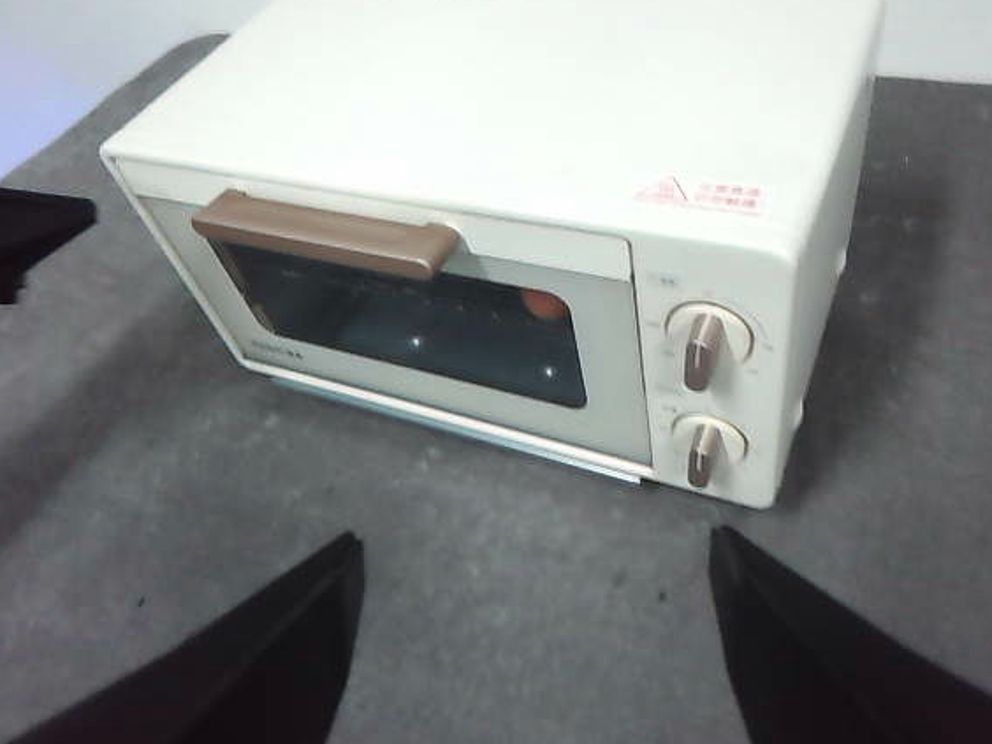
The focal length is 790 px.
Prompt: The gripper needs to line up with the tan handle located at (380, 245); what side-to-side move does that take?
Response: Left: 6.7 cm.

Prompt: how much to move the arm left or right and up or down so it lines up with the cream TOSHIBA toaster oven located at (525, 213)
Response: Left: 0.4 cm, then up: 1.2 cm.

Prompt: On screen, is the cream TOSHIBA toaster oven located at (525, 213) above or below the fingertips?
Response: Above.

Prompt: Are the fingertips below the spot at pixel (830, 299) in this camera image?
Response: Yes.

